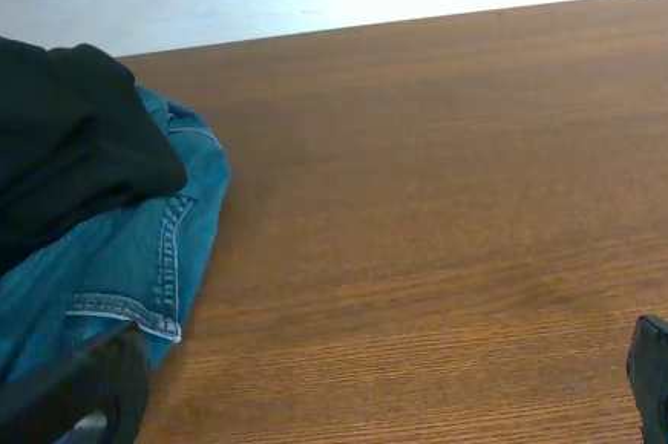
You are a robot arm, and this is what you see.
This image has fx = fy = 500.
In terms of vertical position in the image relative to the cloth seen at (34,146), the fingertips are further down.
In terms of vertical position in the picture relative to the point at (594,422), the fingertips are further up.
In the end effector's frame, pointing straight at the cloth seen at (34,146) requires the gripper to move down.
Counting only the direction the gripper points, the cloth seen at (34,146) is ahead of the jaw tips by 0.153 metres.
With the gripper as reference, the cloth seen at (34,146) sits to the left.
